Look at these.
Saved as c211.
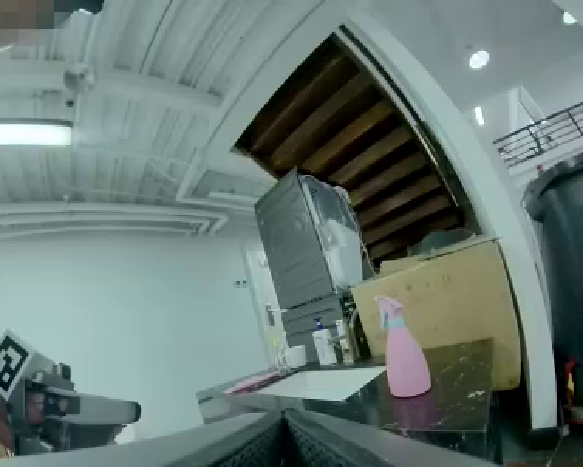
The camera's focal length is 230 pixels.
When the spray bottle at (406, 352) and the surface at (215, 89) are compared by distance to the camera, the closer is the spray bottle at (406, 352).
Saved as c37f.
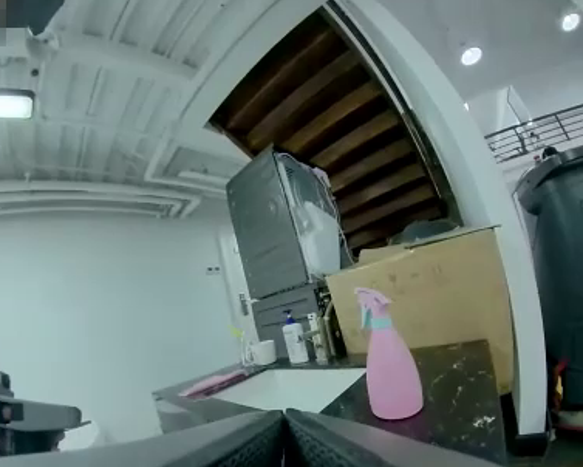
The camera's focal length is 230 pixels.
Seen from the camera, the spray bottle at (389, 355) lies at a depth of 1.0 ft.
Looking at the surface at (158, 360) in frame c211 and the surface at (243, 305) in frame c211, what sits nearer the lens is the surface at (158, 360) in frame c211.
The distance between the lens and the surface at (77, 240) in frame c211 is 6.6 ft.
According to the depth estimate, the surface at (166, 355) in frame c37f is 6.7 ft from the camera.
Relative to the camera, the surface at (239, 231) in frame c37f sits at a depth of 4.9 ft.
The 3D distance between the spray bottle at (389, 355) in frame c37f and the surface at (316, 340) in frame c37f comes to 1.6 ft.
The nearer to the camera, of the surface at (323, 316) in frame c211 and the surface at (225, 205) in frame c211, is the surface at (323, 316) in frame c211.
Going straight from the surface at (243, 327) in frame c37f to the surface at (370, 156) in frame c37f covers 8.0 ft.
